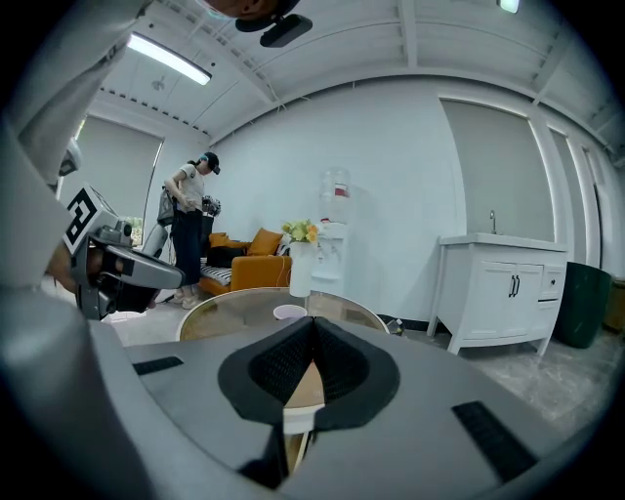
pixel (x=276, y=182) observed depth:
174 centimeters.
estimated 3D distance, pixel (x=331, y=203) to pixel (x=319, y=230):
24 centimeters.
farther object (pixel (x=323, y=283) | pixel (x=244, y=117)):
Pixel (x=244, y=117).
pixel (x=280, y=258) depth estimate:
143 centimeters.
